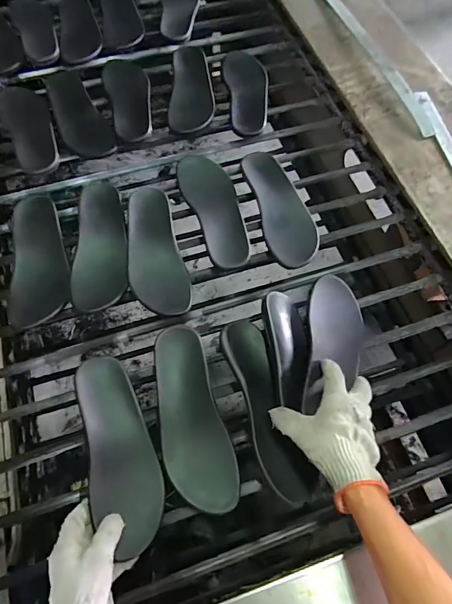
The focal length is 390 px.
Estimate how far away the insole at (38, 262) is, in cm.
63.9
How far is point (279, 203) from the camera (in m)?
0.66
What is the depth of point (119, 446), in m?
0.47
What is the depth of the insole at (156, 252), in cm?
63.3
